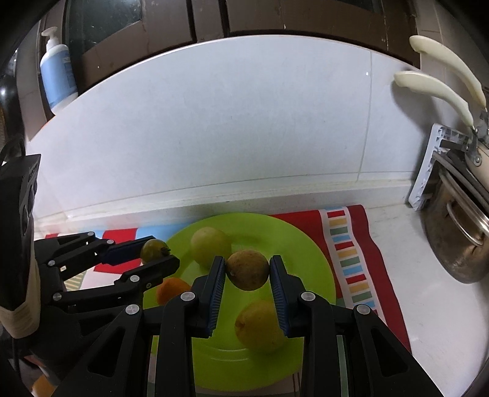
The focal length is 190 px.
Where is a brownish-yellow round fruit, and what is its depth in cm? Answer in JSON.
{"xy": [248, 272], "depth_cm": 10.6}
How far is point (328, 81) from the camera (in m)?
0.164
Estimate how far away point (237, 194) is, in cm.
25.9
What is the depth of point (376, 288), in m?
0.170
